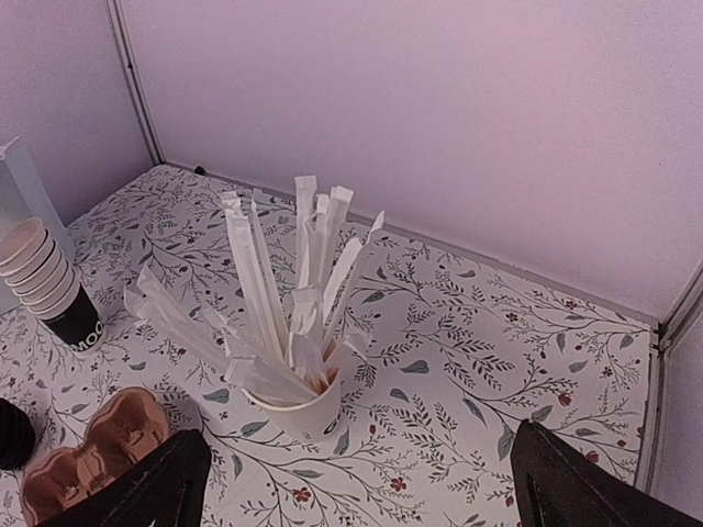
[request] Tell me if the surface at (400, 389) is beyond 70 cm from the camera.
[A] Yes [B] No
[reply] [B]
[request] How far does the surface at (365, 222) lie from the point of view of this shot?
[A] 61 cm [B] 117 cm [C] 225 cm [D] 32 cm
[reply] [A]
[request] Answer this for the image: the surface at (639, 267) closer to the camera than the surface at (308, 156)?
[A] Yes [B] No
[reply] [A]
